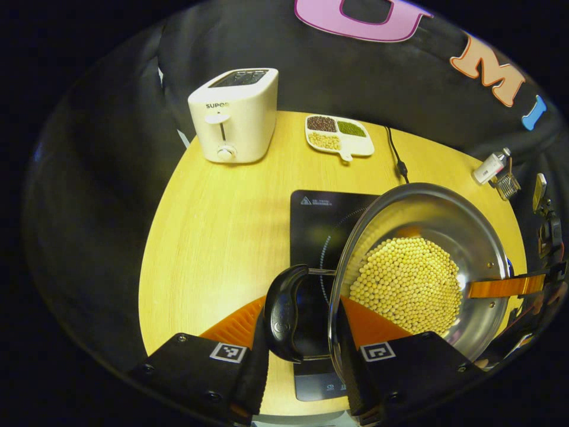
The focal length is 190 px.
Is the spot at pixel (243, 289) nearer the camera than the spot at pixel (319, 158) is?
yes
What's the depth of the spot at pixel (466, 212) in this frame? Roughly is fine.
149mm
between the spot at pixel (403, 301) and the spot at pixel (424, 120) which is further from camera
the spot at pixel (424, 120)
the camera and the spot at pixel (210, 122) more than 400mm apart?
no
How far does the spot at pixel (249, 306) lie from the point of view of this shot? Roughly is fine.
121mm
